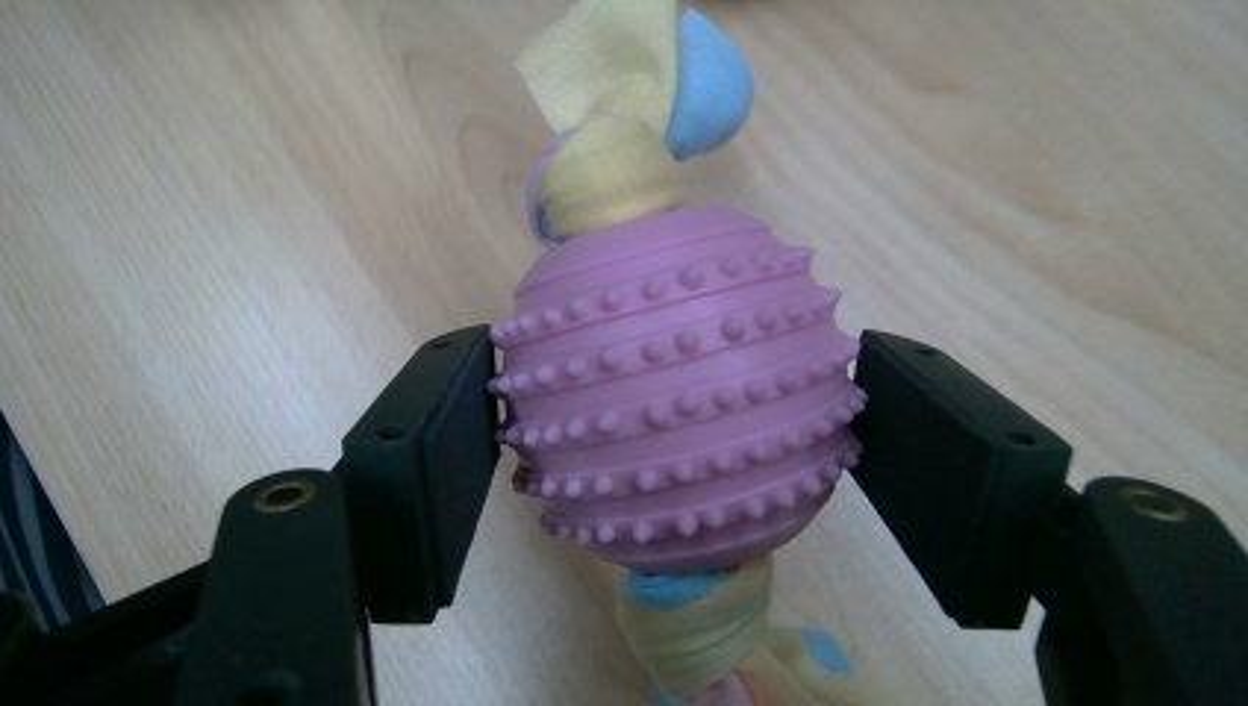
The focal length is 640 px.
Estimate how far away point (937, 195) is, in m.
0.18
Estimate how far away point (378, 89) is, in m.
0.18
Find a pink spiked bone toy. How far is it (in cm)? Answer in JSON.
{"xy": [678, 389], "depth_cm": 7.8}
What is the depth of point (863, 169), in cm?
18.4
